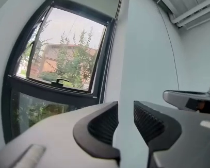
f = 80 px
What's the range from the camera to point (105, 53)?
about 65.4 centimetres
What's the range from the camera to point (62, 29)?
about 64.5 centimetres
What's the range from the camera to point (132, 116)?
about 42.3 centimetres
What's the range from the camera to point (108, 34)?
about 66.2 centimetres
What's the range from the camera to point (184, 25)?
about 78.8 centimetres
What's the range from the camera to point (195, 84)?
about 81.6 centimetres
